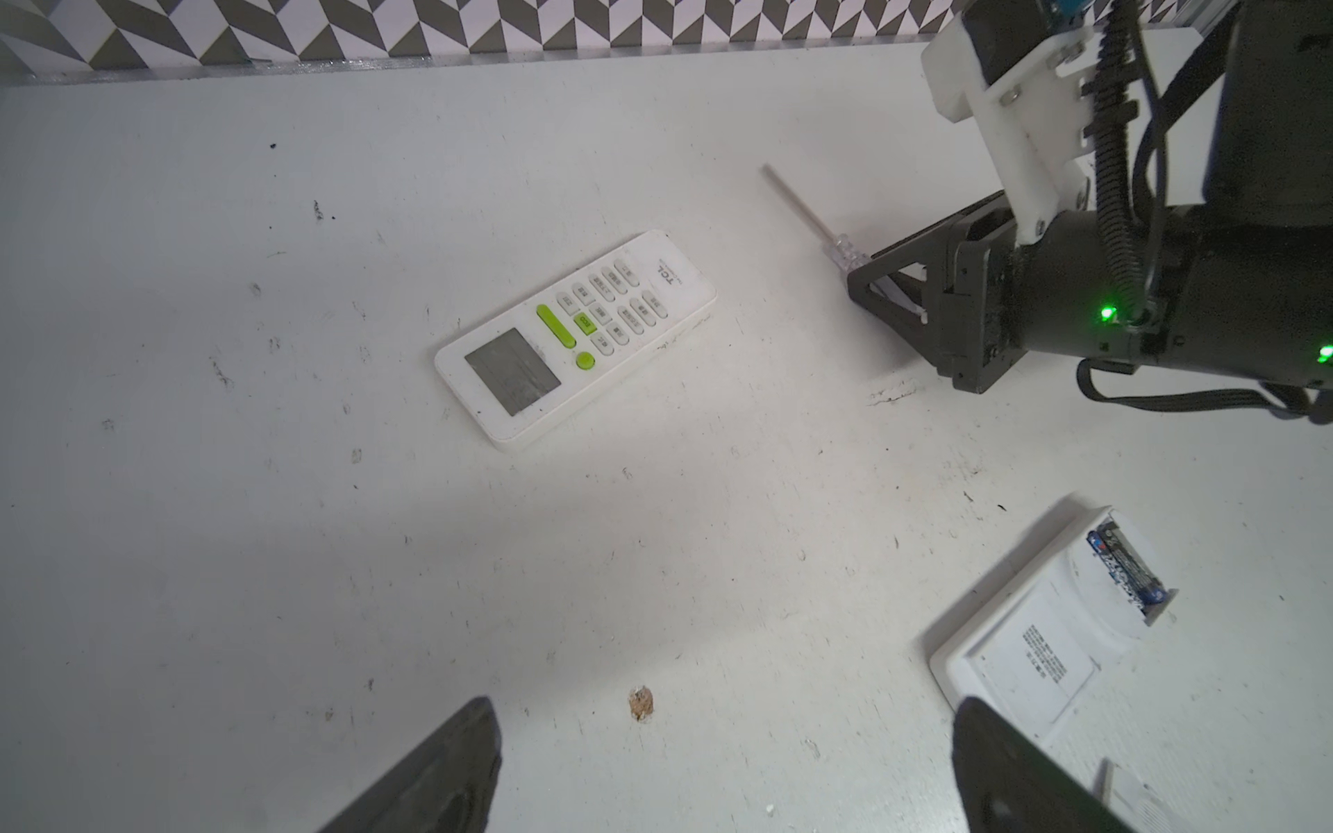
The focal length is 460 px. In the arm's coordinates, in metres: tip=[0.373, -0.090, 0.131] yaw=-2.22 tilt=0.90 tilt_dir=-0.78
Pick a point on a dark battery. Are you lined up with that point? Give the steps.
Dark battery: pixel (1126, 569)
Where the gripper would land, going straight down: (661, 698)
Error right in the picture ≈ 0.246 m
Error up in the picture ≈ 0.056 m
Picture right, in the arm's axes = (cos(yaw), sin(yaw)) = (cos(-2.22), sin(-2.22)) = (-0.605, -0.797)
Picture up, in the arm's axes = (-sin(yaw), cos(yaw)) = (0.797, -0.605)
Move = error right × picture right + error up × picture up = 0.246 × (-0.605, -0.797) + 0.056 × (0.797, -0.605) = (-0.104, -0.230) m
Goal = tip + move = (0.373, -0.090) + (-0.104, -0.230) = (0.269, -0.320) m
Distance to move = √((-0.104)² + (-0.230)²) = 0.252 m
Lined up (within 0.02 m)? 0.252 ≥ 0.02, so no
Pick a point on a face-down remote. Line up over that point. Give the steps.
Face-down remote: pixel (1025, 654)
Where the gripper would land, going straight down: (661, 698)
Error right in the picture ≈ 0.172 m
Error up in the picture ≈ 0.017 m
Picture right, in the arm's axes = (cos(yaw), sin(yaw)) = (cos(-2.22), sin(-2.22)) = (-0.605, -0.797)
Picture up, in the arm's axes = (-sin(yaw), cos(yaw)) = (0.797, -0.605)
Move = error right × picture right + error up × picture up = 0.172 × (-0.605, -0.797) + 0.017 × (0.797, -0.605) = (-0.091, -0.147) m
Goal = tip + move = (0.373, -0.090) + (-0.091, -0.147) = (0.282, -0.237) m
Distance to move = √((-0.091)² + (-0.147)²) = 0.173 m
Lined up to begin with (within 0.02 m)? 0.173 ≥ 0.02, so no
